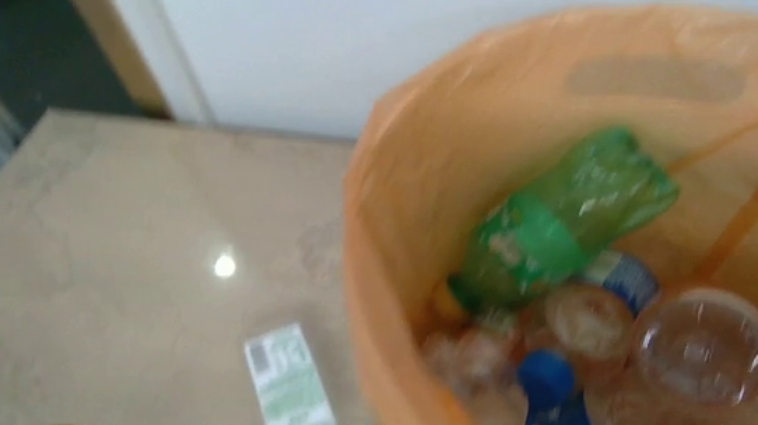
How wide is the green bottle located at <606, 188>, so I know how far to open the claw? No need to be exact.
about 6 cm
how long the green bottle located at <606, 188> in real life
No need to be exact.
about 16 cm
